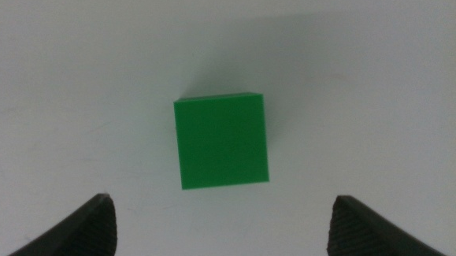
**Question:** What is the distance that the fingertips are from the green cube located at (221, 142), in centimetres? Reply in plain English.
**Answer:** The fingertips are 8.1 centimetres from the green cube located at (221, 142).

